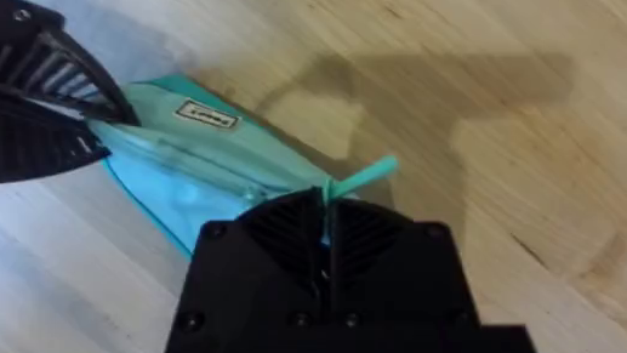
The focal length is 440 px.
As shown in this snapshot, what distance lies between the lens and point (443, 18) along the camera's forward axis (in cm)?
26.7

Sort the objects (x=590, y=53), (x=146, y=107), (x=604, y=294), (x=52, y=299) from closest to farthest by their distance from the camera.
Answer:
(x=146, y=107) → (x=590, y=53) → (x=604, y=294) → (x=52, y=299)

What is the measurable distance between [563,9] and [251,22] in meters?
0.189

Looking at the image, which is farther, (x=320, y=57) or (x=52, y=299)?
(x=52, y=299)

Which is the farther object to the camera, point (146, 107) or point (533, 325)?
point (533, 325)

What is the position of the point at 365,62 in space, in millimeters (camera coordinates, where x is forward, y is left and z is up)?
(275, -33, 71)

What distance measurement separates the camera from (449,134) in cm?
27.7

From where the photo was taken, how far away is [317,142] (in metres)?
0.285

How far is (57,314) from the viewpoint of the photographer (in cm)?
32.3

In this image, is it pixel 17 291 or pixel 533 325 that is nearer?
pixel 533 325

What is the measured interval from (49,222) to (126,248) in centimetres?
5.7

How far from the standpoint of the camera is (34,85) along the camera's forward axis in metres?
0.196

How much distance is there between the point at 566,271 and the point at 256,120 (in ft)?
0.728

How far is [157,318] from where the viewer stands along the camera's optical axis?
1.036 ft

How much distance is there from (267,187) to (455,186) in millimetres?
133

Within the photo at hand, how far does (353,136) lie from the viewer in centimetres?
28.3

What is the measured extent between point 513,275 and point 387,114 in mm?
133

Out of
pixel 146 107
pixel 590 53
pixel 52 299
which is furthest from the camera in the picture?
pixel 52 299

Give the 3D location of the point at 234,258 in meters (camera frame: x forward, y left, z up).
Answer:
(0.155, 0.027, -0.028)

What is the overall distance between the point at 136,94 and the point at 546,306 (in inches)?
11.15

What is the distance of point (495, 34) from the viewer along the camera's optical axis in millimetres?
265

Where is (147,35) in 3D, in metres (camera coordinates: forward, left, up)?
(0.285, 0.107, 0.091)

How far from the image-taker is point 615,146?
26.9cm
